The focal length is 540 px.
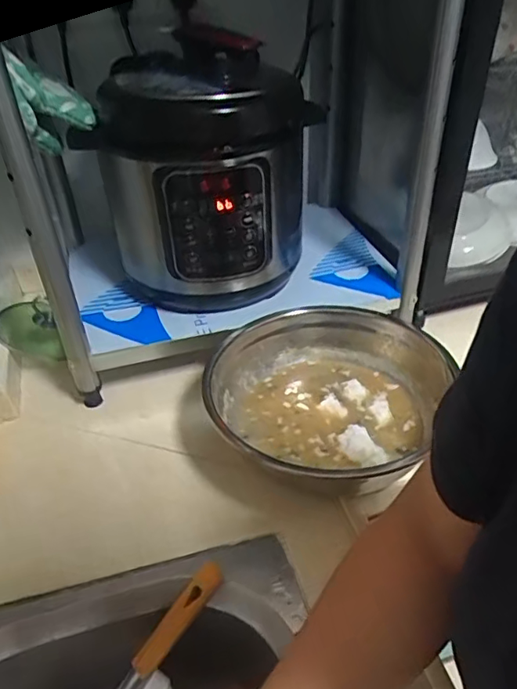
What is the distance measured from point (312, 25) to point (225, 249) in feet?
1.682

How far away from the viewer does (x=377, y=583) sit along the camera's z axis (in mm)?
357

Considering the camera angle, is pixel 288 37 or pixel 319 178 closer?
pixel 288 37

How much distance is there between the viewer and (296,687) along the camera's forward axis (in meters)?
0.356

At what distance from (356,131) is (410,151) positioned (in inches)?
4.37

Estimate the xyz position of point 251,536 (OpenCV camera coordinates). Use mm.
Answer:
(-8, 206, 576)

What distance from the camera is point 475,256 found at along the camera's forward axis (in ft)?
3.139

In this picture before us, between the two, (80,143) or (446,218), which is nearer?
(80,143)

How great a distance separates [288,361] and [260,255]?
6.13 inches

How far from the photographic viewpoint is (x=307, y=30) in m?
0.921

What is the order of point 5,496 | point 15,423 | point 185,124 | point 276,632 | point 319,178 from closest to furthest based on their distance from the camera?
1. point 276,632
2. point 185,124
3. point 5,496
4. point 15,423
5. point 319,178

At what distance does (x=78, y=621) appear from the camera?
0.525 m

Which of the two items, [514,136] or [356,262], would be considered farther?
[514,136]

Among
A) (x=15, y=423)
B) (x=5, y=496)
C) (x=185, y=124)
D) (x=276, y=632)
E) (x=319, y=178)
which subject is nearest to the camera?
(x=276, y=632)

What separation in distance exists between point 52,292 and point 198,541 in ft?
1.093

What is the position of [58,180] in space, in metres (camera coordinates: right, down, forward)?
(-0.288, -0.236, 0.773)

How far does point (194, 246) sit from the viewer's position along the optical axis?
2.182 feet

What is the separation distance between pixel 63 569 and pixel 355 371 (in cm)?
43.6

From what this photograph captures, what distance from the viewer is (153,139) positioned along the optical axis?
618 mm

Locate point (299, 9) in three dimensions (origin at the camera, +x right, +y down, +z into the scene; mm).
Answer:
(67, -543, 872)

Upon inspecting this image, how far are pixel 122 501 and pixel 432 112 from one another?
1.960ft

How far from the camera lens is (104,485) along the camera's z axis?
0.655 m

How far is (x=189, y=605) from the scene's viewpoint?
0.526 metres
